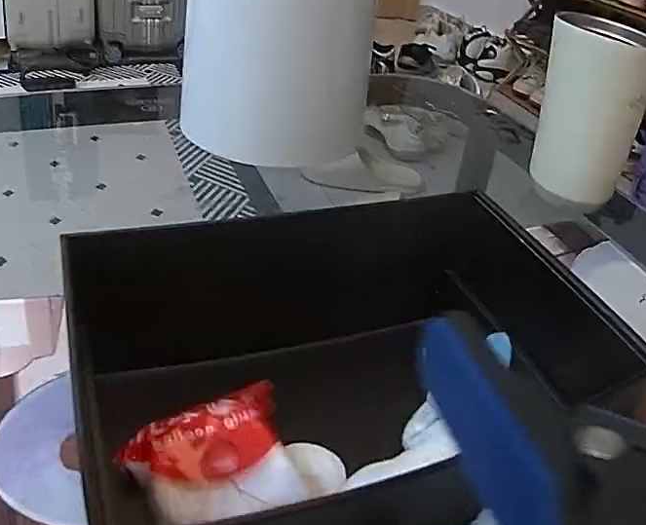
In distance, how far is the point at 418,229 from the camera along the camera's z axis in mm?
255

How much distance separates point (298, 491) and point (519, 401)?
11.2 centimetres

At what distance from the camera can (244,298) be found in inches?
9.31

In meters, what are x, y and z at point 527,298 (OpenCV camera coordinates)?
(0.083, 0.017, 0.234)

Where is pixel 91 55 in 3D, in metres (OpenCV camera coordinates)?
(-0.747, -0.667, 1.752)

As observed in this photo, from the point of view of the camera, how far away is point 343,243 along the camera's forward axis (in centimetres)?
24.1

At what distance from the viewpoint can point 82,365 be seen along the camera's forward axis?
0.536 ft

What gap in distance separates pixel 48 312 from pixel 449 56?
6.467ft

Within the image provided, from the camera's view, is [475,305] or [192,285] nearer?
[192,285]

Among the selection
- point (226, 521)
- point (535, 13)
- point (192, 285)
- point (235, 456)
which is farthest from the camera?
point (535, 13)

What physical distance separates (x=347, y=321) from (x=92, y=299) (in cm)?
11.4

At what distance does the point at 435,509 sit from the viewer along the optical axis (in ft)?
0.51

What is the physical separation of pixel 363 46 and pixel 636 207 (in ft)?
0.84

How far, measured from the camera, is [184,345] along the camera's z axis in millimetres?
239

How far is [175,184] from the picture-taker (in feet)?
1.26

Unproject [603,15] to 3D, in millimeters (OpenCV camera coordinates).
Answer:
(897, -700, 1586)

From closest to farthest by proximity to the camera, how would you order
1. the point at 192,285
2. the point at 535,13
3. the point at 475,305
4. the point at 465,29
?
1. the point at 192,285
2. the point at 475,305
3. the point at 535,13
4. the point at 465,29

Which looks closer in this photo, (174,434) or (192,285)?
(174,434)

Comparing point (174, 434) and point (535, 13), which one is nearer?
point (174, 434)

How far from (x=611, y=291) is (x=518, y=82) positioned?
1.75 meters

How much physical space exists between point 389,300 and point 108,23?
1.78m

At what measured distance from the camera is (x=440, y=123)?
528mm

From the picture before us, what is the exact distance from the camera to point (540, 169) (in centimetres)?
42.1
